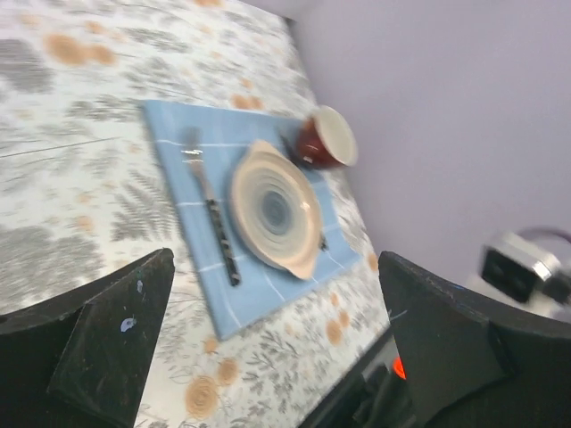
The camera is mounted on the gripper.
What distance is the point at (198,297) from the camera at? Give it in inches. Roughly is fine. 16 inches
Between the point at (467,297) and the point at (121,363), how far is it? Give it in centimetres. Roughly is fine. 10 centimetres
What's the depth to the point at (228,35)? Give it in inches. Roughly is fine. 24 inches
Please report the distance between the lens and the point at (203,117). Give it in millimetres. 493 millimetres
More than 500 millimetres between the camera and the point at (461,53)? yes
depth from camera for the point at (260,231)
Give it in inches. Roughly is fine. 20 inches
